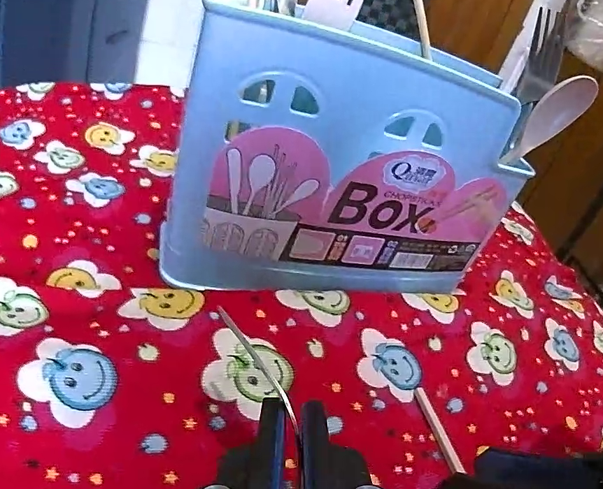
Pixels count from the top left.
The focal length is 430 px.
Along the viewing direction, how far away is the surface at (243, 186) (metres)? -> That's 0.18 metres.
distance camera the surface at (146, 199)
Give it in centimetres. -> About 26 centimetres.
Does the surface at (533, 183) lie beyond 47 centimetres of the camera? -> yes
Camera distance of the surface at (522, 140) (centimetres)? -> It's roughly 21 centimetres from the lens.
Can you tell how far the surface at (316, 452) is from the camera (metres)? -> Looks like 0.09 metres.
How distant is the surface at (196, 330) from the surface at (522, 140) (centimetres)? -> Somewhere around 19 centimetres.
